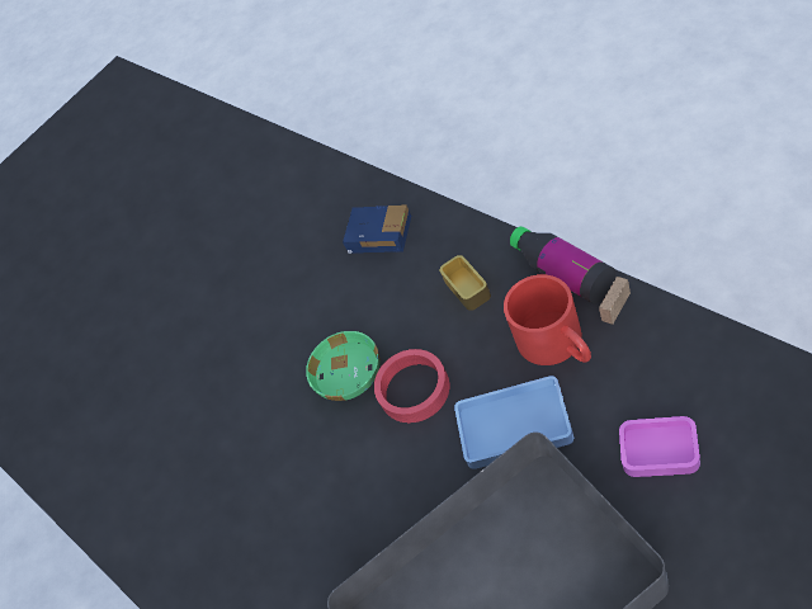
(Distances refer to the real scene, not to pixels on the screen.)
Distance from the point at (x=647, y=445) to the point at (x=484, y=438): 190 millimeters
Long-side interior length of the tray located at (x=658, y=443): 73 millimeters
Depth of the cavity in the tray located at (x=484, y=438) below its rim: 15 millimeters
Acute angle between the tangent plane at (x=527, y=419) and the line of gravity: 90 degrees
